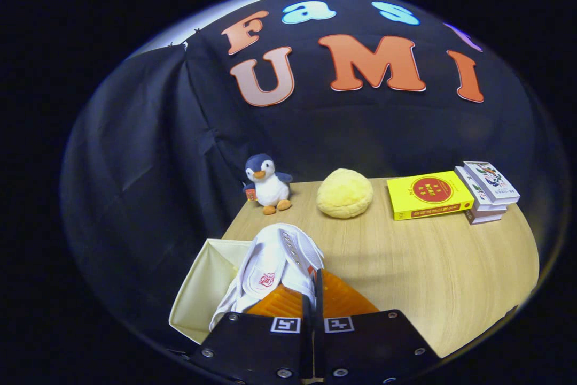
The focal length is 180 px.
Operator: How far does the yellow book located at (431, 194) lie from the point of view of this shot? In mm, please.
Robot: 437 mm.
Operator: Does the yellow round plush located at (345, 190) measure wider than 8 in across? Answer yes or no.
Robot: no
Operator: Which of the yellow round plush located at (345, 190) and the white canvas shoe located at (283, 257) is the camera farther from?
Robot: The more distant is the yellow round plush.
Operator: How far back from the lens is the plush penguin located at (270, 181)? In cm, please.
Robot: The plush penguin located at (270, 181) sits about 57.9 cm away.
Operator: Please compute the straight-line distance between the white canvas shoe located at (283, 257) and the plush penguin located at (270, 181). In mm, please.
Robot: Straight line: 472 mm.
